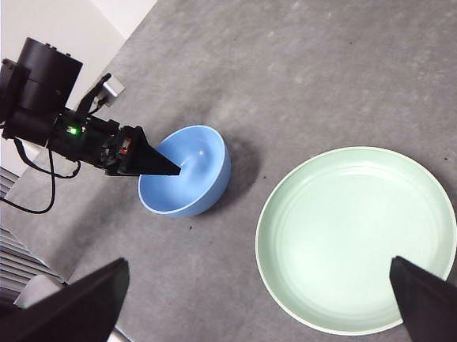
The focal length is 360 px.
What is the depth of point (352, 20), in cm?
53.8
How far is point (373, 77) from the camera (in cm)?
46.8
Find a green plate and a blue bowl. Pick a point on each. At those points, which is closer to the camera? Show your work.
Green plate: at (357, 207), depth: about 38.7 cm
Blue bowl: at (195, 148), depth: about 51.0 cm
Comparison: 38.7 < 51.0
Closer to the camera: green plate
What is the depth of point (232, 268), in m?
0.42
